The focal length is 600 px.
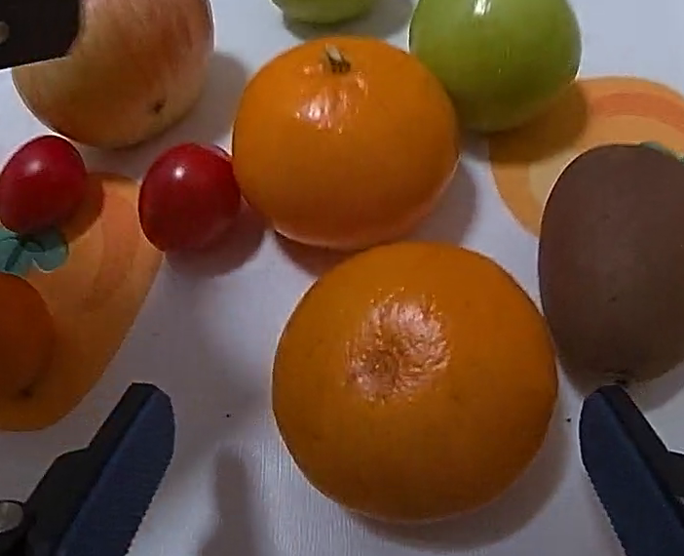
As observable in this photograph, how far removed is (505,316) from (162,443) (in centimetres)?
7.0

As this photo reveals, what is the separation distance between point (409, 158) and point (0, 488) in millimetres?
145

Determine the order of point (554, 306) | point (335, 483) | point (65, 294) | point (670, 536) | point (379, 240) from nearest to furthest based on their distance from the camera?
point (670, 536) < point (335, 483) < point (554, 306) < point (379, 240) < point (65, 294)

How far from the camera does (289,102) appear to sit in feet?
0.460

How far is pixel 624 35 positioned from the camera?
0.687ft

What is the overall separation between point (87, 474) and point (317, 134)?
0.296 feet

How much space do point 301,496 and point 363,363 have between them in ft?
0.163

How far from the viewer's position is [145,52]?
168mm

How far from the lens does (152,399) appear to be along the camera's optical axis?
108 mm

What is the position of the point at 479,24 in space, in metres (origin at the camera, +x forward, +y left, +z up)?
(0.154, -0.038, 0.070)

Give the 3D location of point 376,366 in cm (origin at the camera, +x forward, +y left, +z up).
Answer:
(10.6, -0.6, -1.6)

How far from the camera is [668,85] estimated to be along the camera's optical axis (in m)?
0.193

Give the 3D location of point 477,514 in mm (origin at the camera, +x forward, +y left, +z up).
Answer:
(130, -31, -56)

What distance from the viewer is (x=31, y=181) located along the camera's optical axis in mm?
174

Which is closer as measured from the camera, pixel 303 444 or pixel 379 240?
pixel 303 444

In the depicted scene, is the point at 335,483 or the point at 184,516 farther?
the point at 184,516

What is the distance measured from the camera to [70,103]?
17.1cm

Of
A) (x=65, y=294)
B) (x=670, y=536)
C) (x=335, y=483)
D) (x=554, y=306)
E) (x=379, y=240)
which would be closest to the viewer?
(x=670, y=536)

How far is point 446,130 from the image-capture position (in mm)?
148

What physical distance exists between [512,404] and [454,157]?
2.93 inches

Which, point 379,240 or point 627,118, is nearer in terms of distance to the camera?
point 379,240

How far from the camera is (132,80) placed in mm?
170
